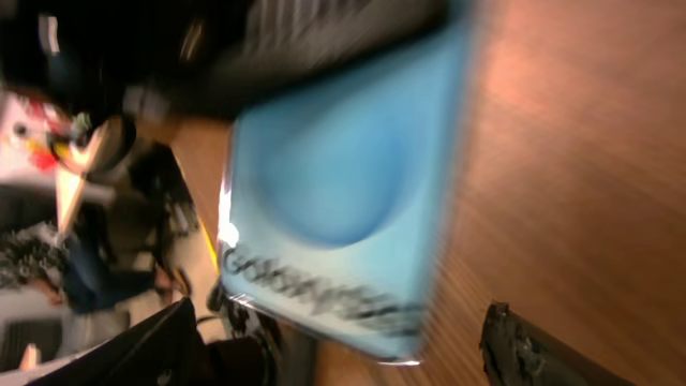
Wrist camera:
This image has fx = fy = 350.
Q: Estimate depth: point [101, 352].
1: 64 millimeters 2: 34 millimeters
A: 1: 64 millimeters
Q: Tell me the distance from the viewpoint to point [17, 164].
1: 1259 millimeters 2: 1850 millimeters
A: 2: 1850 millimeters
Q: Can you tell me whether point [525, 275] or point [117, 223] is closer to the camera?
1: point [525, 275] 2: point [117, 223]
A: 1: point [525, 275]
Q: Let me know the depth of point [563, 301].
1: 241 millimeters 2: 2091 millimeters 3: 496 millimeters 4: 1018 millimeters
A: 1: 241 millimeters
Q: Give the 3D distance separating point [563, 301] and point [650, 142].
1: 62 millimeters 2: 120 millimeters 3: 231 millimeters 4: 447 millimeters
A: 2: 120 millimeters
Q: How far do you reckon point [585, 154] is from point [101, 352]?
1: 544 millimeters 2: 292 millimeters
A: 2: 292 millimeters
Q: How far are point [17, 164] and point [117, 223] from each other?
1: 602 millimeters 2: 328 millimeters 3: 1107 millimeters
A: 1: 602 millimeters
